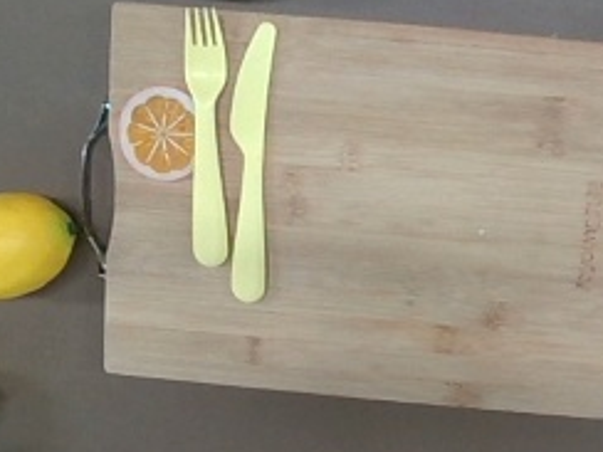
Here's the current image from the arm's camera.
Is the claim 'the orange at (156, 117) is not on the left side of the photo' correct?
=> no
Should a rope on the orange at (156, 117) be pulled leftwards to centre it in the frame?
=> no
